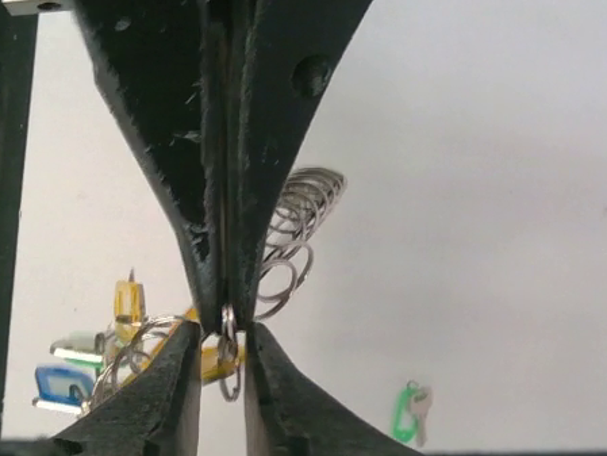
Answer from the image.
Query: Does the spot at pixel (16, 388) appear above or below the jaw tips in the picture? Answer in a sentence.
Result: In the picture, the spot at pixel (16, 388) is below the jaw tips.
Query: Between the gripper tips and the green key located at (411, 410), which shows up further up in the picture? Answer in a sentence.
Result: The gripper tips are further up in the picture.
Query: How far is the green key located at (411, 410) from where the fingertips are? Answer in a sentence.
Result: The gap is 0.406 m.
